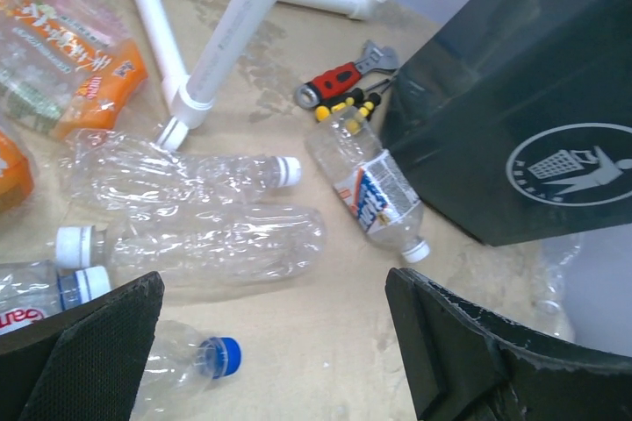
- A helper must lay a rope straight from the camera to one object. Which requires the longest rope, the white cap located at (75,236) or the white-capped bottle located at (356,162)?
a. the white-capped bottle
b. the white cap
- a. the white-capped bottle
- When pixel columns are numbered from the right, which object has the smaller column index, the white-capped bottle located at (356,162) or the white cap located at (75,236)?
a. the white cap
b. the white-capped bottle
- b. the white-capped bottle
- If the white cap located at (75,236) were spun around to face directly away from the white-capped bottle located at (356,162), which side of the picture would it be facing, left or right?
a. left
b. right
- a. left
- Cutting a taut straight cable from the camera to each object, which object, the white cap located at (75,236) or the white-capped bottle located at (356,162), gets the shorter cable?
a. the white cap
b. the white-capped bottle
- a. the white cap
